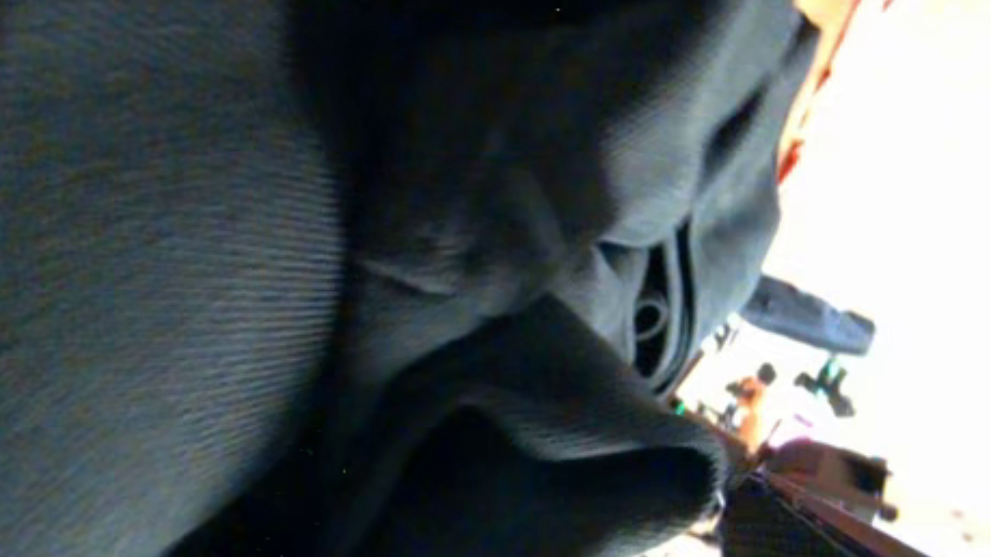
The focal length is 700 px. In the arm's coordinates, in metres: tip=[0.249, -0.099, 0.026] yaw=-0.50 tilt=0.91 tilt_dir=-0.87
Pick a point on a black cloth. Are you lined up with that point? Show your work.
Black cloth: at (374, 59)
Going straight down, the gripper lands at: (195, 358)
Gap right in the image ≈ 0.035 m
Gap up in the image ≈ 0.043 m
Image right, in the arm's axes = (cos(yaw), sin(yaw)) = (cos(-0.50), sin(-0.50)) = (0.878, -0.479)
Image up, in the arm's axes = (-sin(yaw), cos(yaw)) = (0.479, 0.878)
Move = gap right * image right + gap up * image up = 0.035 * (0.878, -0.479) + 0.043 * (0.479, 0.878) = (0.051, 0.021) m
Goal = tip + move = (0.249, -0.099) + (0.051, 0.021) = (0.300, -0.078) m
Length of the move = sqrt(0.051^2 + 0.021^2) = 0.055 m
Lined up (within 0.02 m)? 0.055 >= 0.02, so no
